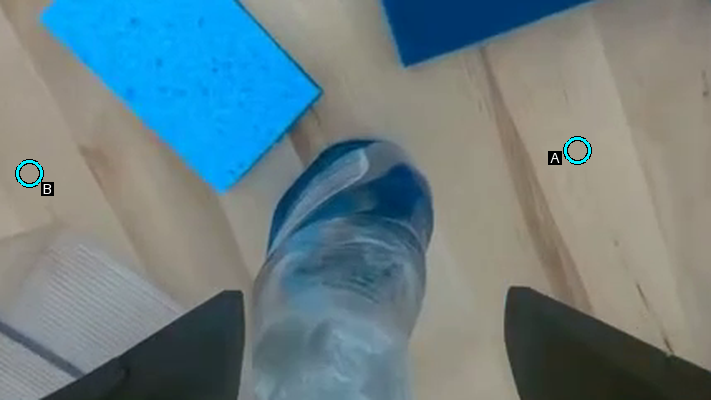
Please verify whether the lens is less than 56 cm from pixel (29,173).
Yep.
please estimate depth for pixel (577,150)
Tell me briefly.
It's about 24.5 cm away.
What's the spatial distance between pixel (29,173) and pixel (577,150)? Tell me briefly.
~25.3 cm
